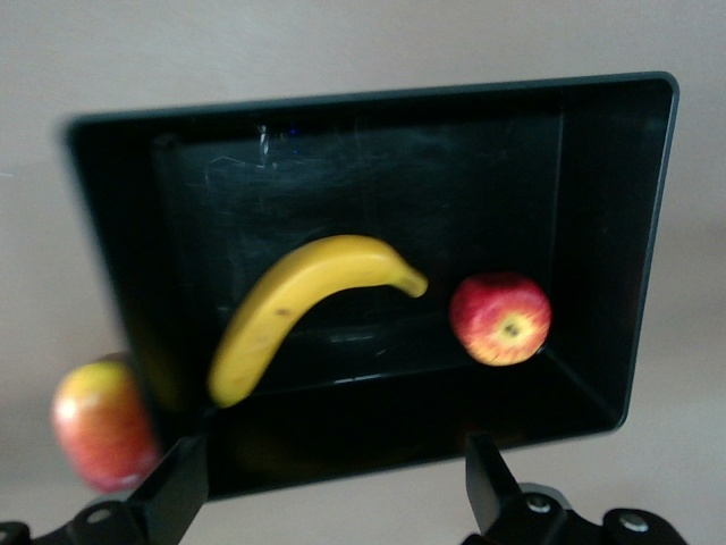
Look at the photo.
| the tray seen at (647, 227) vs the apple seen at (500, 319) nearest fingers | apple |
| fingertip move to the banana seen at (302, 307) (inches) | left: 1.4, then up: 1.1, then forward: 6.0 |
| the red-yellow mango seen at (101, 426) distance from fingertips (inches) | 9.3 |
